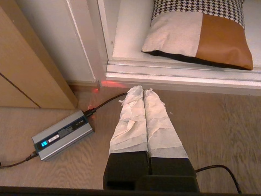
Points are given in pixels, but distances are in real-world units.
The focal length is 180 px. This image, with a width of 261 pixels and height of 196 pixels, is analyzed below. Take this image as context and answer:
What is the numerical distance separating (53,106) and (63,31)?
0.328 metres

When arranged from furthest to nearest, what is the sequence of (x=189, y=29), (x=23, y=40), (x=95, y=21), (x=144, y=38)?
(x=144, y=38) > (x=189, y=29) > (x=95, y=21) > (x=23, y=40)

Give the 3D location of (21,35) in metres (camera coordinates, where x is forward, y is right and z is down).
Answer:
(0.362, -0.230, -0.131)

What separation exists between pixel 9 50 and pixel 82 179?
483 mm

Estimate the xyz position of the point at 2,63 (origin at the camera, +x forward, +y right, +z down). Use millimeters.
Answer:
(452, -340, -92)

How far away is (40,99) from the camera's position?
0.651 m

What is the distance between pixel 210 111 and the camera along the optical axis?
0.757 metres

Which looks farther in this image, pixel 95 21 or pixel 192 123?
pixel 192 123

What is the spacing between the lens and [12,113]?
0.739 m

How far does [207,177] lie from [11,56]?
72.9 cm

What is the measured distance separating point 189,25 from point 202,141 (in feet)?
1.489

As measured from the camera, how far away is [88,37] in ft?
1.732

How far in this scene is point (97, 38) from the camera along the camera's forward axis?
56.8 centimetres

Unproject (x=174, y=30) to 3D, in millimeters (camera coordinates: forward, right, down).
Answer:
(681, 164, -255)

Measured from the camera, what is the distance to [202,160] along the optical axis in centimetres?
67.1

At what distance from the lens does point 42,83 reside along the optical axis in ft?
1.782

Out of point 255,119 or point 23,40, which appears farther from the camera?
point 255,119

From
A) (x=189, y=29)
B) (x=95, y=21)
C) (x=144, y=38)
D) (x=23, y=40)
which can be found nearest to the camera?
(x=23, y=40)

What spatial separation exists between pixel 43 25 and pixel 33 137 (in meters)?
0.405

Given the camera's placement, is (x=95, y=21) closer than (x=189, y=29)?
Yes

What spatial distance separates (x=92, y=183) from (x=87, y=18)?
54.5cm

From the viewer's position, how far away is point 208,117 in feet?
2.450

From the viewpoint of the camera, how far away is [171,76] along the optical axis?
75.2cm
